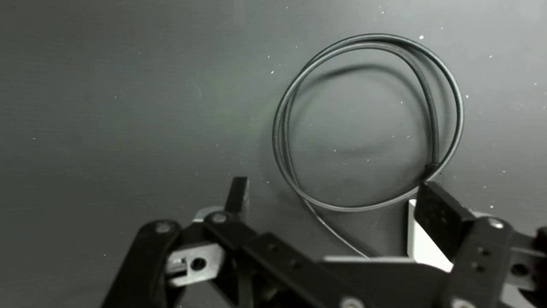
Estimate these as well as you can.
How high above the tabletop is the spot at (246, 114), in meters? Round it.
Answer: roughly 0.00 m
